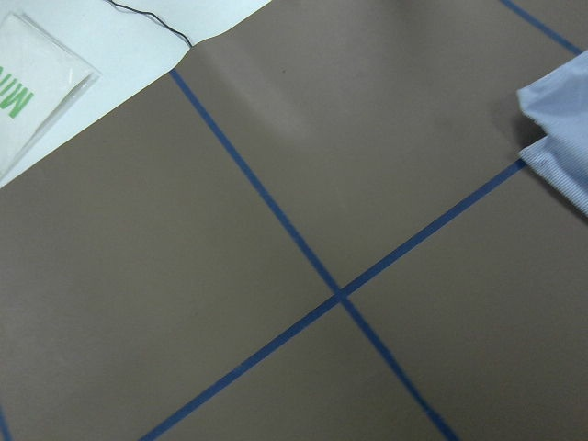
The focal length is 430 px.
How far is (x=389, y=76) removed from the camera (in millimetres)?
534

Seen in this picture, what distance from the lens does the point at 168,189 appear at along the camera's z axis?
54.2cm

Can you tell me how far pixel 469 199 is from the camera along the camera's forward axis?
463 mm

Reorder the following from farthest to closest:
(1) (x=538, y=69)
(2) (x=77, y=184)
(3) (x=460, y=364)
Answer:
1. (2) (x=77, y=184)
2. (1) (x=538, y=69)
3. (3) (x=460, y=364)

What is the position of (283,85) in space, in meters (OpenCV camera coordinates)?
(-0.015, -0.180, 0.561)

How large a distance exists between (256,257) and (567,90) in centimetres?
39.9

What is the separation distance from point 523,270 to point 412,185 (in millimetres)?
142

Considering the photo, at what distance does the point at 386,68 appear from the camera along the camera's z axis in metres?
0.539

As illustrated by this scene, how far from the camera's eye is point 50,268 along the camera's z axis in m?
0.537

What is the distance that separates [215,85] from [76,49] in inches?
15.98

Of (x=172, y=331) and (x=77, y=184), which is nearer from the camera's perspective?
(x=172, y=331)

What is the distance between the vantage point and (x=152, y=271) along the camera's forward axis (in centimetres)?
50.8

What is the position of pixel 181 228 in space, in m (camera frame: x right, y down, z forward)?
(-0.137, 0.006, 0.520)

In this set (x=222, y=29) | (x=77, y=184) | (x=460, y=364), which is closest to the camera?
(x=460, y=364)

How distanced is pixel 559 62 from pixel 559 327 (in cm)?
30.6

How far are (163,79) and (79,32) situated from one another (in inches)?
14.05

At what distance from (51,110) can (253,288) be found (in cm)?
55.7

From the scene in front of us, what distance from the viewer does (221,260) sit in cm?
49.5

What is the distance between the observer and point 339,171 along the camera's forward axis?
50.4 cm

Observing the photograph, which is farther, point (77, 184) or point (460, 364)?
point (77, 184)

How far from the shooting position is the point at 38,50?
822 millimetres

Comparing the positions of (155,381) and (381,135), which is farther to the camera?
(381,135)

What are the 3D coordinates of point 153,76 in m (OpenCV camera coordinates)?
(-0.247, -0.257, 0.751)
